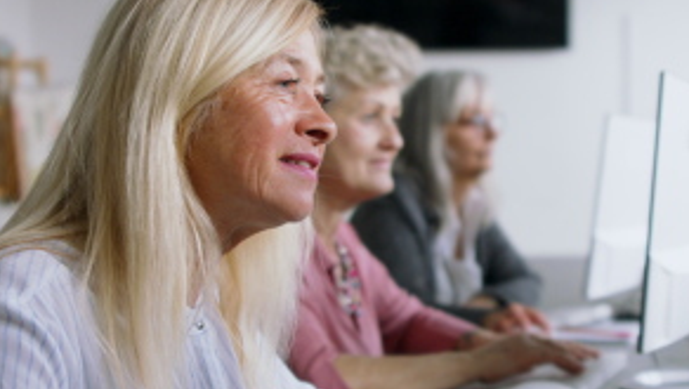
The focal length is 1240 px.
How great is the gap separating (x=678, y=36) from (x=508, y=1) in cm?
81

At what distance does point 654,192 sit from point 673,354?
831 mm

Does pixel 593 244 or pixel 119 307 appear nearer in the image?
pixel 119 307

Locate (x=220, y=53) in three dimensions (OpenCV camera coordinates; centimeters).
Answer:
(-11, -13, 115)

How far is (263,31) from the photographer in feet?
3.88

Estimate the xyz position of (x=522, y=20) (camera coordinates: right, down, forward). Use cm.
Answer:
(82, -81, 573)

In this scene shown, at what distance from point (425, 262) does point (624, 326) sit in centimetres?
60

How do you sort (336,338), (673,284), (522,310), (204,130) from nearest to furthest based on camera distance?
(204,130)
(673,284)
(336,338)
(522,310)

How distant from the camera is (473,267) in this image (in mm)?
3485

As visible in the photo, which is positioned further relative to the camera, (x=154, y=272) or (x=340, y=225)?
(x=340, y=225)

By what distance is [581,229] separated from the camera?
5.77 meters

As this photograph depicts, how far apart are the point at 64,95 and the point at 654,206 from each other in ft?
11.6

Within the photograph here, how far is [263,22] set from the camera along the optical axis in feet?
3.89

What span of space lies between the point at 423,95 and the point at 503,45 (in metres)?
2.43

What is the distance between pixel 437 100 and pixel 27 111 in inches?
78.3

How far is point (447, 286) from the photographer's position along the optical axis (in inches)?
134

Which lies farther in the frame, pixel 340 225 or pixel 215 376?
pixel 340 225

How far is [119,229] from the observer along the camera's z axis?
1.08m

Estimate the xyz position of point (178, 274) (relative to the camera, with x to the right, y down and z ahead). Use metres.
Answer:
(-0.14, 0.07, 1.08)

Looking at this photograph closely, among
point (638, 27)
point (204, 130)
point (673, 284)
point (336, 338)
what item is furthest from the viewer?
point (638, 27)

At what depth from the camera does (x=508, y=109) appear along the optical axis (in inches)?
227

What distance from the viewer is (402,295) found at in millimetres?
2527

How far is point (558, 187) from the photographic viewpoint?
575 cm
